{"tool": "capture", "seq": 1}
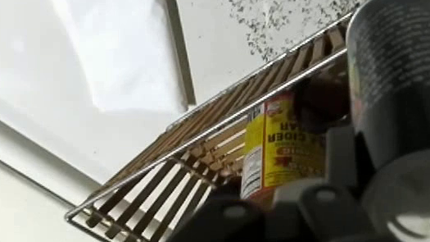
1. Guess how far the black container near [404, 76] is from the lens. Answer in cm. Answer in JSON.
{"estimate_cm": 16.9}
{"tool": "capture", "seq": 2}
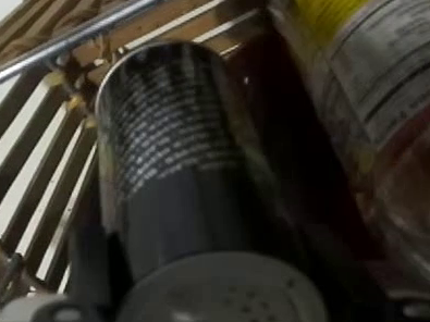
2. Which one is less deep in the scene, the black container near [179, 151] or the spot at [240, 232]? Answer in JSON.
{"estimate": "spot at [240, 232]"}
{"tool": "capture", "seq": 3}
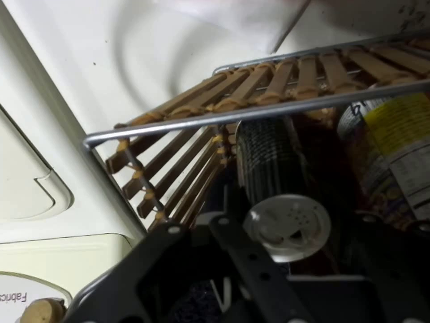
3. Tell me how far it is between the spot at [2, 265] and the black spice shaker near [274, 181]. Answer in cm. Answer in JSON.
{"estimate_cm": 38.6}
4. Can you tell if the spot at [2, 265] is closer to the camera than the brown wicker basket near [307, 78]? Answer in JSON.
{"estimate": false}
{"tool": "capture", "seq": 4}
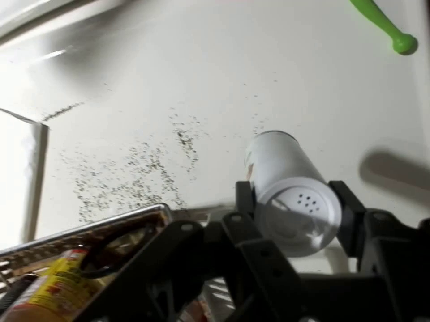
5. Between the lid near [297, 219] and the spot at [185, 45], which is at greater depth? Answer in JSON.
{"estimate": "spot at [185, 45]"}
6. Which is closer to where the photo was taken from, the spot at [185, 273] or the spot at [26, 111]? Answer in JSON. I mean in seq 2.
{"estimate": "spot at [185, 273]"}
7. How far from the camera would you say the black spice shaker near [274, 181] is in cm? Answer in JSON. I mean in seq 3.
{"estimate_cm": 14.8}
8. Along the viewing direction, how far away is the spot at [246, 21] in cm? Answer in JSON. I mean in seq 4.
{"estimate_cm": 34.3}
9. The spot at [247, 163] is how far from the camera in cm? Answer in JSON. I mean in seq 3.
{"estimate_cm": 17.4}
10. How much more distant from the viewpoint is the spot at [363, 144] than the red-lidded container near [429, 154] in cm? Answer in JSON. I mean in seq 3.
{"estimate_cm": 3.1}
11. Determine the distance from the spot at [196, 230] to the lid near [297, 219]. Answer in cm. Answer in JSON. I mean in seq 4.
{"estimate_cm": 5.4}
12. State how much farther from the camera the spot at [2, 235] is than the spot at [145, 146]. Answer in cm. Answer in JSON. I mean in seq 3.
{"estimate_cm": 21.9}
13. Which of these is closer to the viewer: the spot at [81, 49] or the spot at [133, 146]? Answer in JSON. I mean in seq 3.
{"estimate": "spot at [133, 146]"}
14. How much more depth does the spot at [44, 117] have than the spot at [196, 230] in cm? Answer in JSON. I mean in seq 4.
{"estimate_cm": 27.8}
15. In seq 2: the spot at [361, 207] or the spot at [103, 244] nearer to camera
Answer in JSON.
{"estimate": "spot at [103, 244]"}
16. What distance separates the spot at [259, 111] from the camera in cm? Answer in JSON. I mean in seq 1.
{"estimate_cm": 47.3}
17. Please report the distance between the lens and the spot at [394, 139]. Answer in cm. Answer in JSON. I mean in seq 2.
{"estimate_cm": 21.5}
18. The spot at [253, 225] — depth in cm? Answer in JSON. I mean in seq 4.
{"estimate_cm": 12.2}
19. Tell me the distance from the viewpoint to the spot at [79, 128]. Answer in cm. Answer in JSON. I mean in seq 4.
{"estimate_cm": 39.6}
